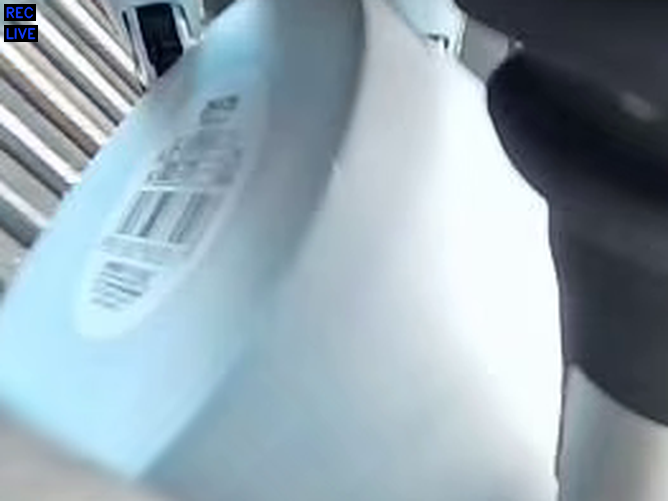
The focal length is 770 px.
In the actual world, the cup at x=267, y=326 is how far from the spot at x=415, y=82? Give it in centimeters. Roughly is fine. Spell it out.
Three centimetres
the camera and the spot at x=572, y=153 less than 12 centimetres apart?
Yep
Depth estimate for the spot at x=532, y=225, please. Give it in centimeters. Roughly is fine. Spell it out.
Ten centimetres
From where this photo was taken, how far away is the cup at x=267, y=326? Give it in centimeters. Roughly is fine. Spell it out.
Nine centimetres
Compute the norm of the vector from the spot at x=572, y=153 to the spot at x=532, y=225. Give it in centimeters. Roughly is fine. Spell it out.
Four centimetres
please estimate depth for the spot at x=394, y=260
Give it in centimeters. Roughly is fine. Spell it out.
Nine centimetres
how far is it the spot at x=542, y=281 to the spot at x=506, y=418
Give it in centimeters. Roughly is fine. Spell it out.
Two centimetres
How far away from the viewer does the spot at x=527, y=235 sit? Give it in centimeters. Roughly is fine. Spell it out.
Ten centimetres
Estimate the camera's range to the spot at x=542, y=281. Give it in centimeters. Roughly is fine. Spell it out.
Ten centimetres
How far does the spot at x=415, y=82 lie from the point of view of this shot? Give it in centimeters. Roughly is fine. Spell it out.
Nine centimetres
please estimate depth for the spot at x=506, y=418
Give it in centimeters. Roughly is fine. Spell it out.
Ten centimetres
